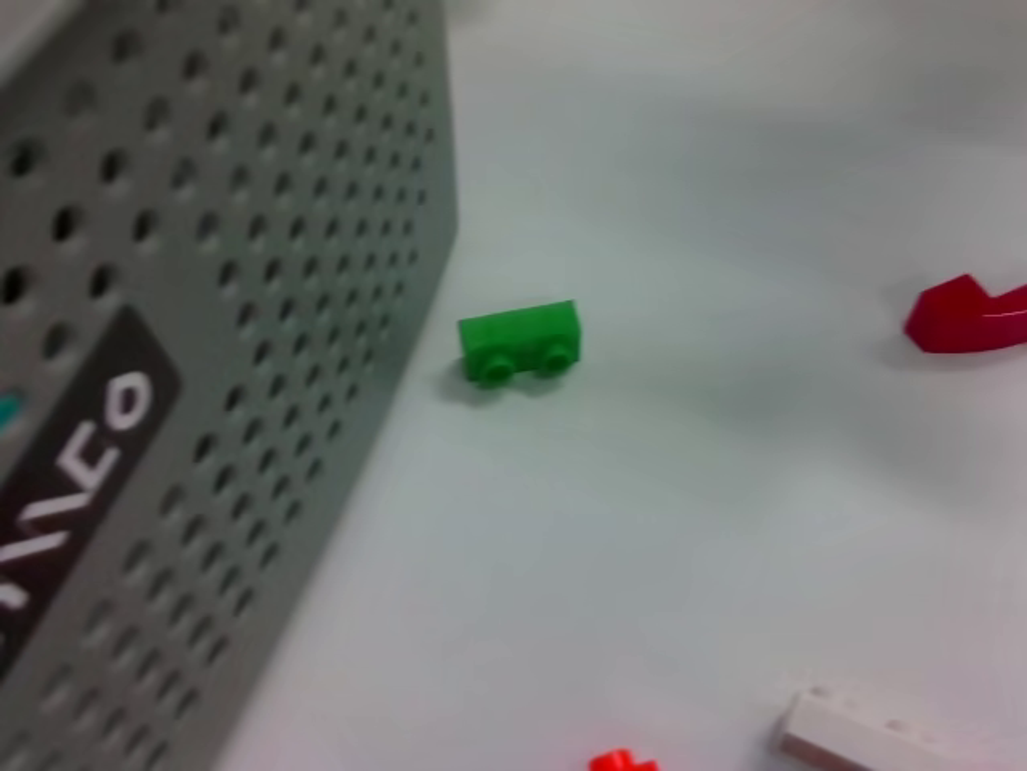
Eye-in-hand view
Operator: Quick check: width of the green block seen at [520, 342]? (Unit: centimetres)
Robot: 1.8 centimetres
